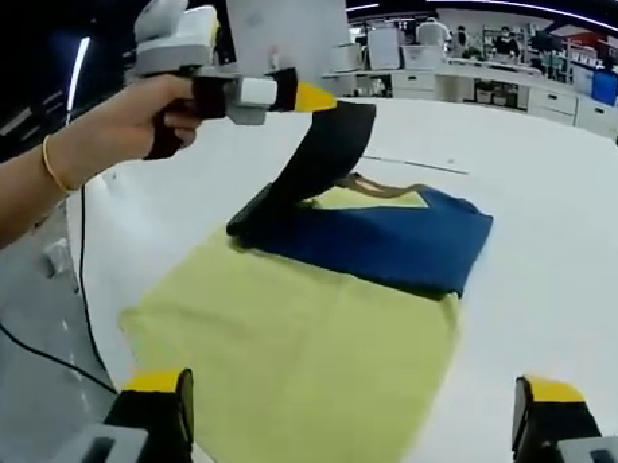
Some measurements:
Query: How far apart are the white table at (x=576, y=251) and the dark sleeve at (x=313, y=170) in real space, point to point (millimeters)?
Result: ~341 mm
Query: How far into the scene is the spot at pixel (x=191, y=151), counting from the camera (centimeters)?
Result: ~94 cm
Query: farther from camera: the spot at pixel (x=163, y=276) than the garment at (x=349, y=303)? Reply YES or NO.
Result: YES
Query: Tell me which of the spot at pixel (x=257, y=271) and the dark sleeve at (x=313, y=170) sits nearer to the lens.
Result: the dark sleeve at (x=313, y=170)
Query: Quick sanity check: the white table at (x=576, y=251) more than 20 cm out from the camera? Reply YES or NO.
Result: YES
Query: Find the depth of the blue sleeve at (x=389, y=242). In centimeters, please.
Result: ~32 cm
